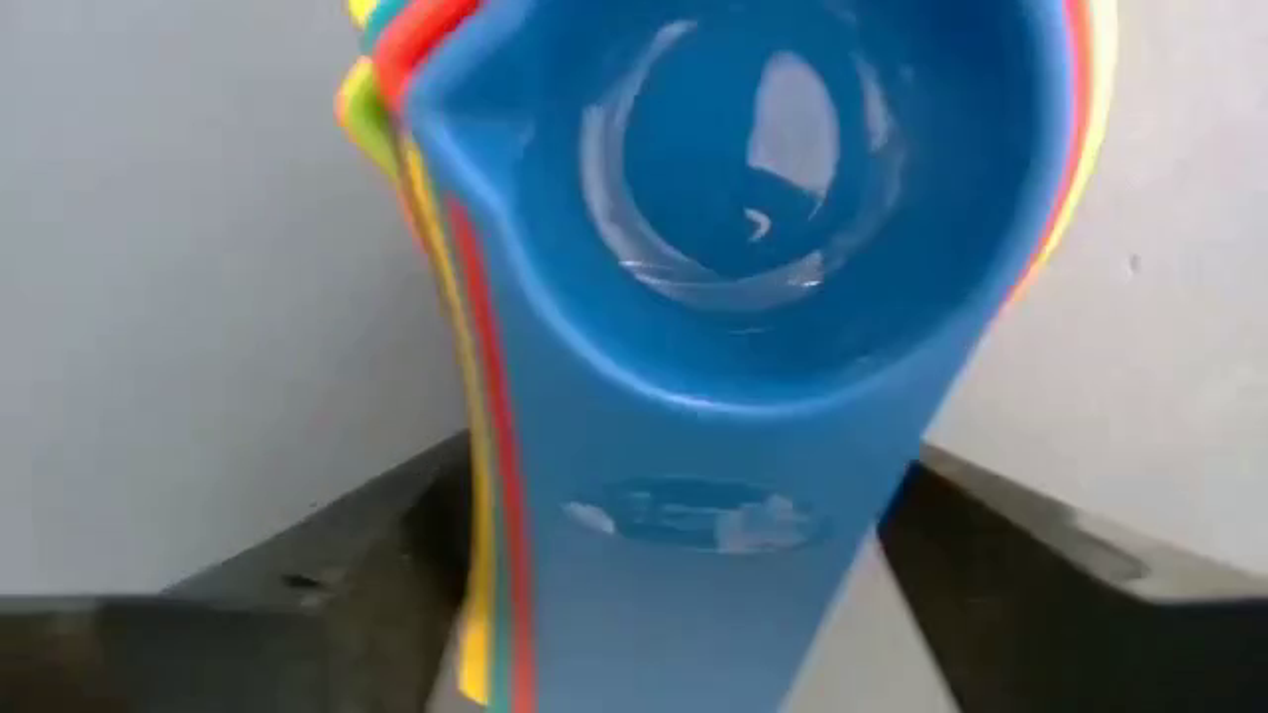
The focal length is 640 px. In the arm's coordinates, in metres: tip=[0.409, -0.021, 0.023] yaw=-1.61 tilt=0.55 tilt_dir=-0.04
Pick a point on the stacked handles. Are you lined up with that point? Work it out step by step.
Stacked handles: at (674, 535)
Where the gripper would land: (692, 466)
Error right in the image ≈ -0.005 m
Error up in the image ≈ -0.009 m
Image right, in the arm's axes = (cos(yaw), sin(yaw)) = (cos(-1.61), sin(-1.61)) = (-0.039, -0.999)
Image up, in the arm's axes = (-sin(yaw), cos(yaw)) = (0.999, -0.039)
Move = error right × image right + error up × image up = -0.005 × (-0.039, -0.999) + (-0.009) × (0.999, -0.039) = (-0.009, 0.005) m
Goal = tip + move = (0.409, -0.021) + (-0.009, 0.005) = (0.400, -0.016) m
Distance to move = √((-0.009)² + 0.005²) = 0.010 m
Lined up (within 0.02 m)? 0.010 < 0.02, so yes
